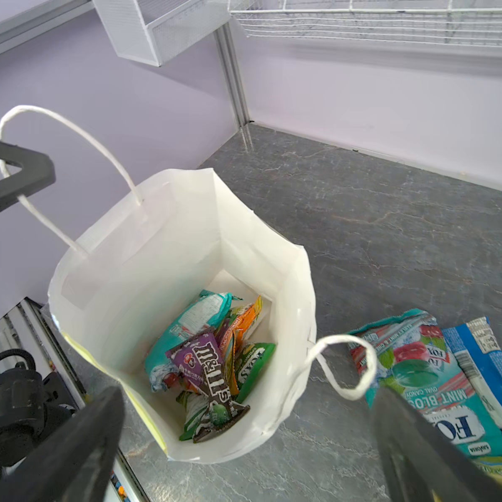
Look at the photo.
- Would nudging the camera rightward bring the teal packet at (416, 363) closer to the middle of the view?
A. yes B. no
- A
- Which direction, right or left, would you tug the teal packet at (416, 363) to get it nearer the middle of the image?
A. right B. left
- B
